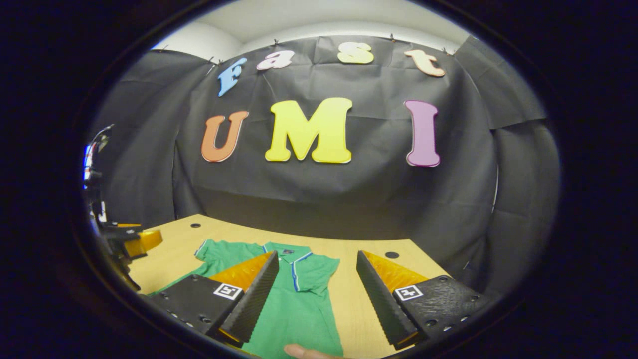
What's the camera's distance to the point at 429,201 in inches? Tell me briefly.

Roughly 21.1 inches from the viewpoint.

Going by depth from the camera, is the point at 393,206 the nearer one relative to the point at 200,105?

Yes.

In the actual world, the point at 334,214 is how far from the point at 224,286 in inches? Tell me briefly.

Roughly 22.3 inches in a straight line.

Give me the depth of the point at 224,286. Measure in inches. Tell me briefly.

It's roughly 2.4 inches from the lens.

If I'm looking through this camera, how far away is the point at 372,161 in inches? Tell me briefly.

22.0 inches or so.

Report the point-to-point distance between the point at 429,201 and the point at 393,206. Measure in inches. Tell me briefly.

Just about 6.4 inches.

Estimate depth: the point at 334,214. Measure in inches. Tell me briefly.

Maybe 24.2 inches.

